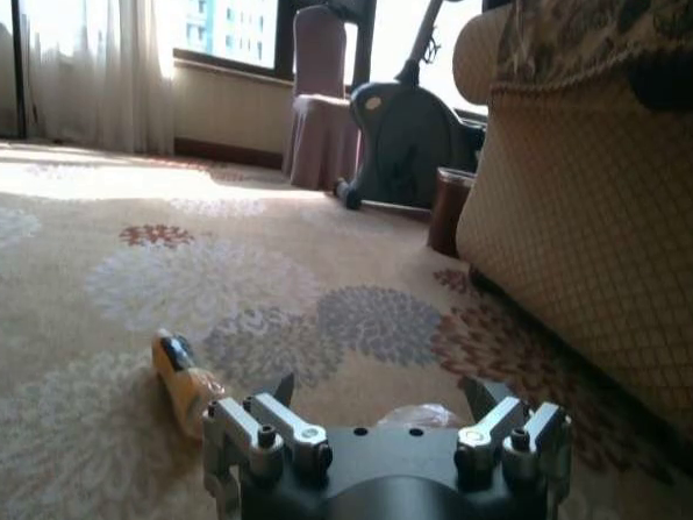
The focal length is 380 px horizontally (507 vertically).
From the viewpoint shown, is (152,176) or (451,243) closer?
(451,243)

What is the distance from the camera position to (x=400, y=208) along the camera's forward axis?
220.2 cm

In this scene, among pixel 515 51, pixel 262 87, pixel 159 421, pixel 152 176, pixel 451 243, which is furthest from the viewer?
pixel 262 87

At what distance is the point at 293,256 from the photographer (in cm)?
125.2

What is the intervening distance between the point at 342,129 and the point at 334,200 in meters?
0.408

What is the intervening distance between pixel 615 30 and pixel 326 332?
0.695 meters

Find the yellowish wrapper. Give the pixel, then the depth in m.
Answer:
(184, 377), 0.560 m

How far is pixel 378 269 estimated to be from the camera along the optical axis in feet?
4.169

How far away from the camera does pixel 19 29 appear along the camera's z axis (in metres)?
2.211

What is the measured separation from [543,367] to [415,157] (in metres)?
1.449

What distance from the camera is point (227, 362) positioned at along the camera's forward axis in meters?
0.711

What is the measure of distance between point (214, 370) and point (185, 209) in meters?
0.992

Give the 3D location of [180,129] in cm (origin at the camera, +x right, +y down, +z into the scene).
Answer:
(-113.1, -66.9, 262.4)

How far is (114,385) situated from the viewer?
2.013 ft

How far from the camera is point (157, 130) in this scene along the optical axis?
254.9cm

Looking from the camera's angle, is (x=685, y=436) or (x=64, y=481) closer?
(x=64, y=481)

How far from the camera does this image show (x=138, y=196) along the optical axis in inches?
63.58

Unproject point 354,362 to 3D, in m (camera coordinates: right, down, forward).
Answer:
(0.016, 0.156, 0.770)
